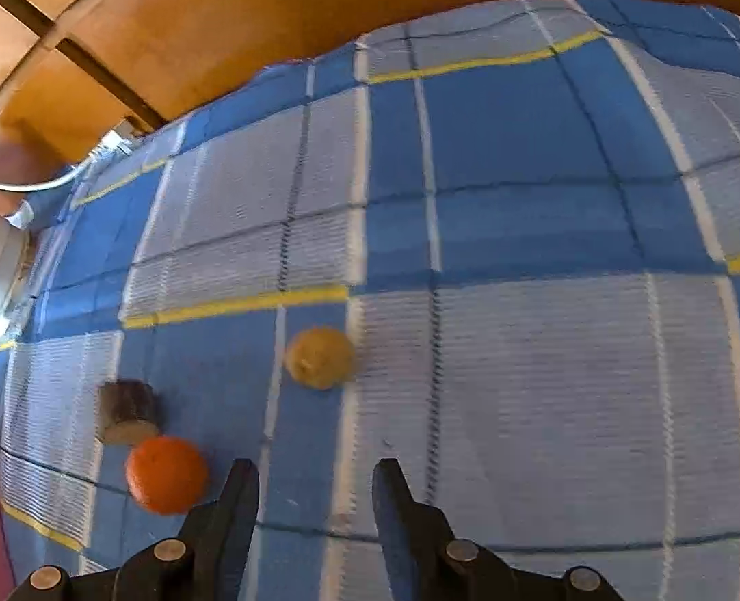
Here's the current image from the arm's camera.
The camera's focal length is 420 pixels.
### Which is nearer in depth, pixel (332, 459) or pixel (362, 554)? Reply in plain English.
It's pixel (362, 554).

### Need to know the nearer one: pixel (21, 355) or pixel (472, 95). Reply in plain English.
It's pixel (472, 95).

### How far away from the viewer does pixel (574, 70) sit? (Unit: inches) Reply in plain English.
Pixel (574, 70) sits about 7.9 in away.

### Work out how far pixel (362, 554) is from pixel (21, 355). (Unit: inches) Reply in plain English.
Around 14.0 in, point to point.

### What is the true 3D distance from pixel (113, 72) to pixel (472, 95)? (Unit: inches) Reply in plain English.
About 13.0 in, straight-line.

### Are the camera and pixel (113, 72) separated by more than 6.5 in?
Yes

